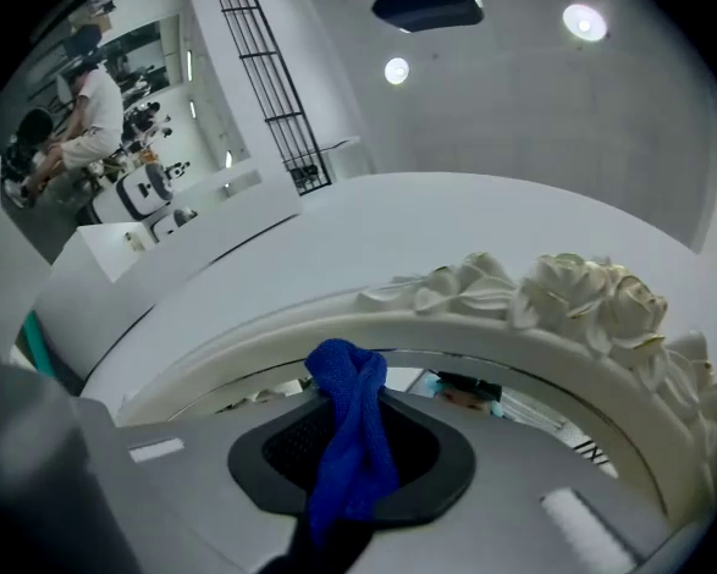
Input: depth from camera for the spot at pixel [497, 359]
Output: About 9.6 cm.
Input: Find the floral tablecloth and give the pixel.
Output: This image doesn't seem to have a floral tablecloth in it.
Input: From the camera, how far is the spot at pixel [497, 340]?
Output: About 9.4 cm.
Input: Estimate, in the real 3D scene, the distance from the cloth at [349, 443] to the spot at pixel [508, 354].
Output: About 10.4 cm.
